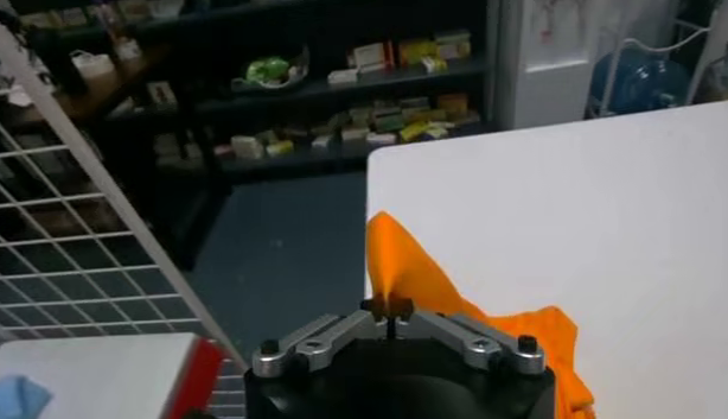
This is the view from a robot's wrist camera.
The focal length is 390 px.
(1) Of the spot at 312,65 and the spot at 615,404, which is a longer way from the camera? Use a full sentence.
Solution: Comparing the spot at 615,404 and the spot at 312,65, the more distant object is the spot at 312,65.
(2) How far does the camera sit from the spot at 445,138? Use a full sentence.
Solution: From the lens, the spot at 445,138 is about 6.0 ft away.
(3) The spot at 378,10 — depth? Use a full sentence.
Solution: The range from the camera to the spot at 378,10 is 5.7 ft.
(4) Where along the depth axis is the spot at 325,197, counting from the camera? Use a full sentence.
Solution: The spot at 325,197 has a depth from the camera of 6.2 ft.
(5) i need the depth for the spot at 710,33
Use a full sentence.
Solution: The estimated depth of the spot at 710,33 from the camera is 4.8 ft.
(6) Find the depth of the spot at 555,59. Use a full sentence.
Solution: Seen from the camera, the spot at 555,59 lies at a depth of 5.0 ft.
